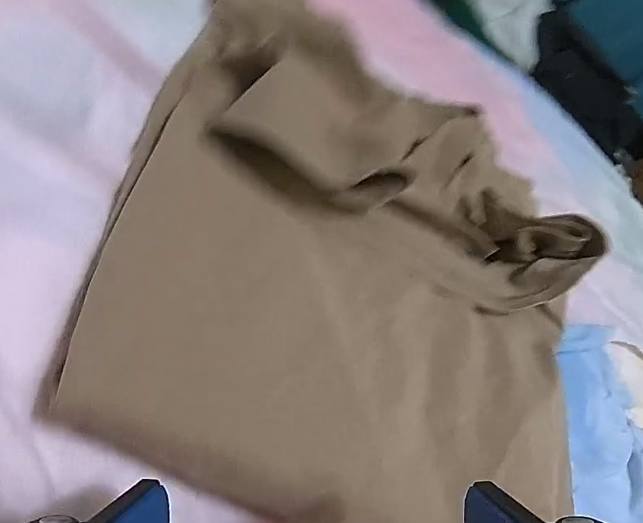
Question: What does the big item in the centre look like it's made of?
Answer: Soft fabric

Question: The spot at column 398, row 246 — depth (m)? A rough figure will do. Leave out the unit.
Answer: 0.33

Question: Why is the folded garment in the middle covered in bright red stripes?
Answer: It isn't striped; it's plain brown.

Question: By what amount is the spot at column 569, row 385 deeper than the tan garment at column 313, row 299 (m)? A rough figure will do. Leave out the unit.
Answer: 0.16

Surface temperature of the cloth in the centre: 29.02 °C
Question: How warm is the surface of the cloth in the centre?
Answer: 29.02 °C

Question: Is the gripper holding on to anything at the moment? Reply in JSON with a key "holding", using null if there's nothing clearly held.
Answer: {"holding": null}

